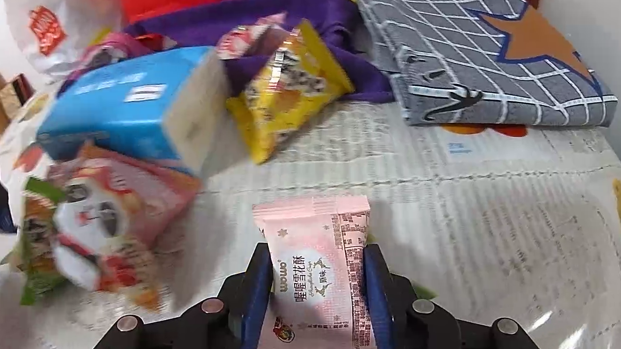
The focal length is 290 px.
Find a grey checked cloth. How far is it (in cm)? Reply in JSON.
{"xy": [469, 53], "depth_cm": 21.4}
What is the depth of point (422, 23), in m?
0.24
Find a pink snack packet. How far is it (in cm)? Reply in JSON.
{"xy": [315, 323], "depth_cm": 9.7}
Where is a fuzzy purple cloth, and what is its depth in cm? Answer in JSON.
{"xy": [331, 13], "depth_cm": 25.9}
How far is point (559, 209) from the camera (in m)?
0.14
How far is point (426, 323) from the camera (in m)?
0.07
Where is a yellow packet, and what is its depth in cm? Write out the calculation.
Position in the image: (302, 78)
Edge pixels: (262, 67), (305, 121)
Size in the image = √((305 - 262)² + (121 - 67)²) = 69 px
Physical size ≈ 4.5 cm
Depth = focal length × physical size / size in the image = 290 × 4.5 / 69 = 18.9 cm
